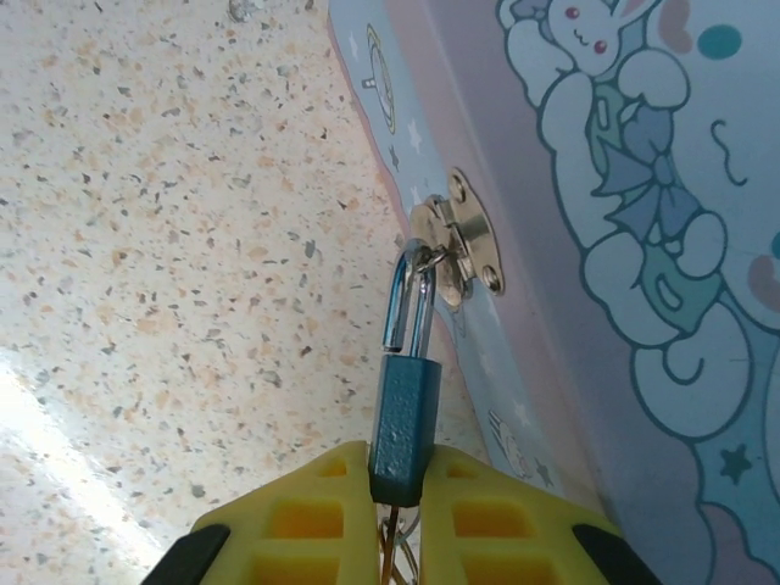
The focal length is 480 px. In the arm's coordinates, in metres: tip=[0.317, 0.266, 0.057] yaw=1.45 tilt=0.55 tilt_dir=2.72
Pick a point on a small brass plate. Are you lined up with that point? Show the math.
Small brass plate: at (463, 244)
Where the gripper would land: (369, 426)
Gap right in the picture ≈ 0.013 m
Gap up in the picture ≈ 0.044 m
Picture right, in the arm's axes = (cos(yaw), sin(yaw)) = (cos(1.45), sin(1.45)) = (0.121, 0.993)
Picture up, in the arm's axes = (-sin(yaw), cos(yaw)) = (-0.993, 0.121)
Move = gap right * picture right + gap up * picture up = 0.013 * (0.121, 0.993) + 0.044 * (-0.993, 0.121) = (-0.042, 0.018) m
Goal = tip + move = (0.317, 0.266) + (-0.042, 0.018) = (0.275, 0.284) m
Length of the move = sqrt((-0.042)^2 + 0.018^2) = 0.046 m
Lined up (within 0.02 m)? 0.046 >= 0.02, so no
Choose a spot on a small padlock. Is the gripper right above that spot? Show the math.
Small padlock: at (405, 421)
Where the gripper would land: (369, 426)
Gap right in the picture ≈ -0.001 m
Gap up in the picture ≈ 0.012 m
Picture right, in the arm's axes = (cos(yaw), sin(yaw)) = (cos(1.45), sin(1.45)) = (0.121, 0.993)
Picture up, in the arm's axes = (-sin(yaw), cos(yaw)) = (-0.993, 0.121)
Move = gap right * picture right + gap up * picture up = -0.001 * (0.121, 0.993) + 0.012 * (-0.993, 0.121) = (-0.012, 0.000) m
Goal = tip + move = (0.317, 0.266) + (-0.012, 0.000) = (0.305, 0.266) m
Length of the move = sqrt((-0.012)^2 + 0.000^2) = 0.012 m
Lined up (within 0.02 m)? 0.012 < 0.02, so yes
